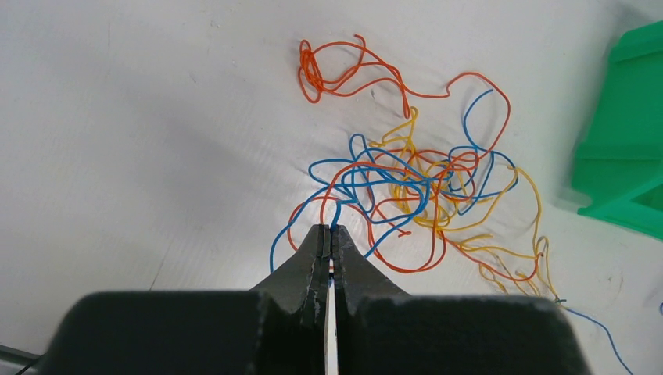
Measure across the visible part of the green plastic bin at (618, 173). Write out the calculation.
Real size ≈ 16.1 cm
Edge pixels: (617, 43), (617, 223)
Apparent size = 223 - 43 = 180 px
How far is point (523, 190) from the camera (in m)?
0.304
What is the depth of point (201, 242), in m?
0.248
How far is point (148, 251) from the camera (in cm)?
24.1
